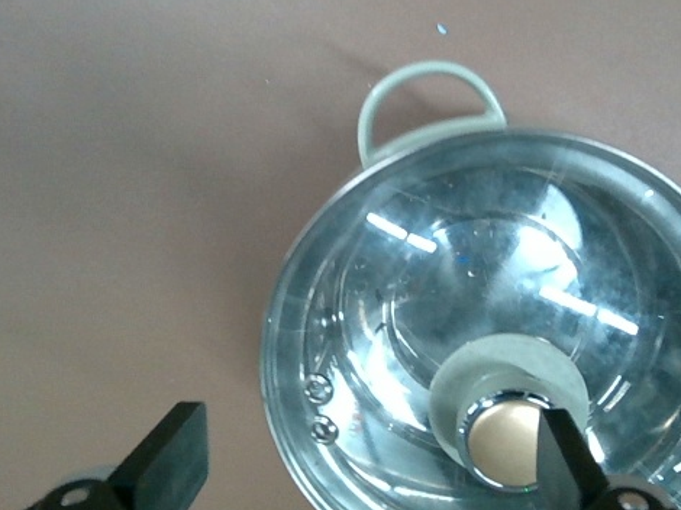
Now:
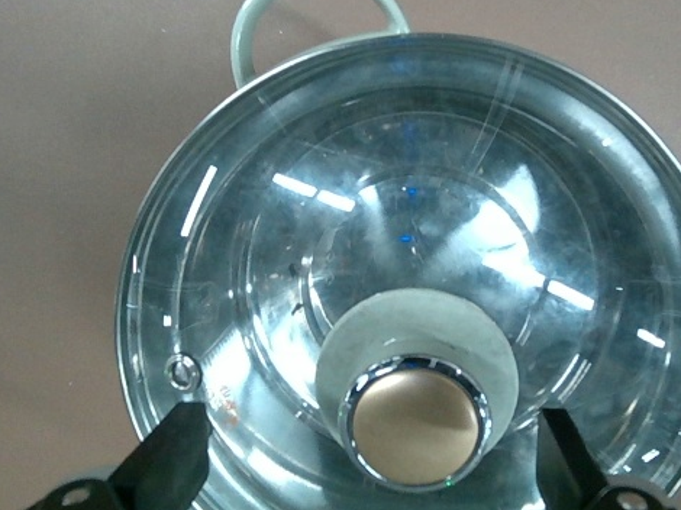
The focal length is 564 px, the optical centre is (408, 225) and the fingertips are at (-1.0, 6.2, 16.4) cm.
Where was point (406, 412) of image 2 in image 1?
[509, 433]
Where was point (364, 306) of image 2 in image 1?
[468, 349]
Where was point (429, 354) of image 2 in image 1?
[523, 388]
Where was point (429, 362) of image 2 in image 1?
[523, 394]
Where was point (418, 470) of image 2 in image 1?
[519, 475]
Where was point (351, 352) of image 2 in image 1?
[462, 387]
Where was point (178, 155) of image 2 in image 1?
[310, 226]
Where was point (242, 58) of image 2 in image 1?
[367, 139]
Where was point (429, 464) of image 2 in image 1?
[527, 471]
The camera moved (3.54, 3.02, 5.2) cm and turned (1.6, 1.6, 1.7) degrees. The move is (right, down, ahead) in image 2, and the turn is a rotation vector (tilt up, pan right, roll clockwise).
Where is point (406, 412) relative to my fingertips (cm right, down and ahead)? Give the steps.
Match in image 1: (509, 433)
Lens distortion: small
Without the rotation = (509, 433) rotated by (-1.6, -1.6, -1.7) degrees = (500, 447)
Shift in x = 500 − 406 = 94 px
Pixels from centre = 500 − 408 = 92 px
Depth = (focal length × move right − pixels from centre × move ahead) ÷ shift = (564 × 3.54 − 92 × 5.2) ÷ 94 = (1996.56 − 478.4) ÷ 94 = 1518.16 ÷ 94 = 16.2 cm
Right of the camera = (x − centre x) × depth ÷ focal length = (406 − 408) × 16.2 ÷ 564 = -0.1 cm
Down from the camera = (y − centre y) × depth ÷ focal length = (412 − 225) × 16.2 ÷ 564 = 5.4 cm
From the fingertips = (right, down, depth) − fingertips = (-0.1, 5.4, 16.2) − (-1.0, 6.2, 16.4) = (0.9, -0.8, -0.2) cm
If I closed now, would that point be between the fingertips? yes
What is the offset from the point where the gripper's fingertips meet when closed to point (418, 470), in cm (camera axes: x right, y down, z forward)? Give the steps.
Match in image 1: (519, 475)
Lens distortion: small
Without the rotation = (519, 475) rotated by (-1.6, -1.6, -1.7) degrees = (512, 489)
Shift in x = 512 − 418 = 94 px
Pixels from centre = 512 − 408 = 104 px
Depth = (focal length × move right − pixels from centre × move ahead) ÷ shift = (564 × 3.54 − 104 × 5.2) ÷ 94 = (1996.56 − 540.8) ÷ 94 = 1455.76 ÷ 94 = 15.5 cm
Right of the camera = (x − centre x) × depth ÷ focal length = (418 − 408) × 15.5 ÷ 564 = 0.3 cm
Down from the camera = (y − centre y) × depth ÷ focal length = (470 − 225) × 15.5 ÷ 564 = 6.7 cm
From the fingertips = (right, down, depth) − fingertips = (0.3, 6.7, 15.5) − (-1.0, 6.2, 16.4) = (1.3, 0.5, -0.9) cm
If I closed now, would that point be between the fingertips? yes
